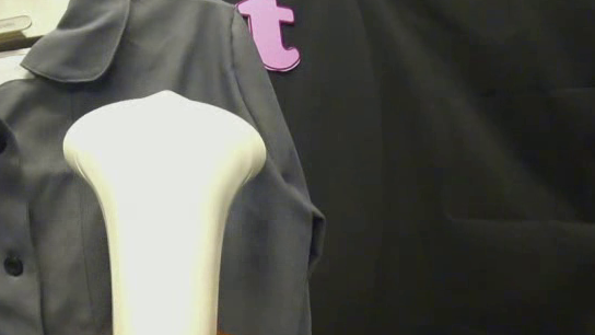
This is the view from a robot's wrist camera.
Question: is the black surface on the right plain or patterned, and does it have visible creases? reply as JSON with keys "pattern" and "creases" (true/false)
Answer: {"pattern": "plain", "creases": true}

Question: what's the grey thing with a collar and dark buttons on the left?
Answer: It's a button-up shirt or similar collared top.

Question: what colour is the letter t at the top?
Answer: Pinkish purple

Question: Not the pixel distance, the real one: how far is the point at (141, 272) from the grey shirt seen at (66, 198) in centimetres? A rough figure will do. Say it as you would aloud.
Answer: Fourteen centimetres.

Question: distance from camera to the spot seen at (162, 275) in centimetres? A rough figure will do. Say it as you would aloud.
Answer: Ten centimetres.

